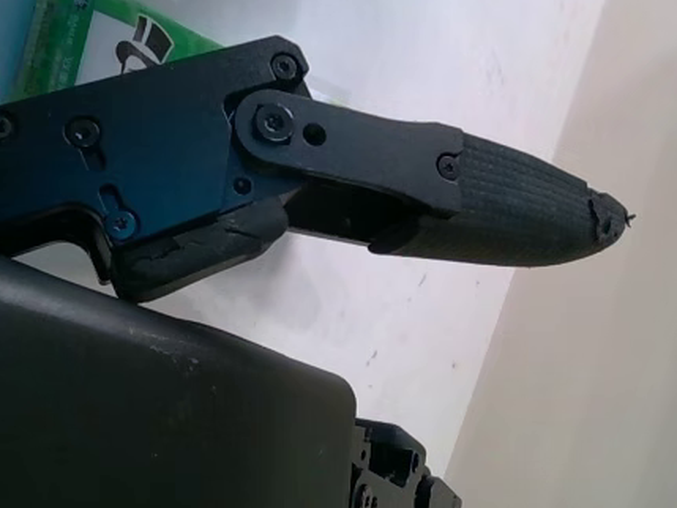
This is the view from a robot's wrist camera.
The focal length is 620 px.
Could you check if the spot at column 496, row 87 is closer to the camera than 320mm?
no
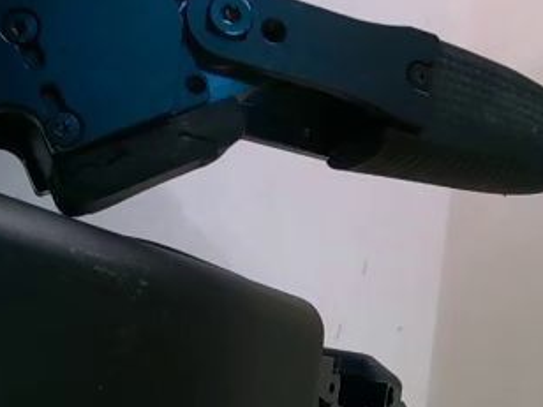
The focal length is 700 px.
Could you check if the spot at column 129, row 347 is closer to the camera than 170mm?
yes
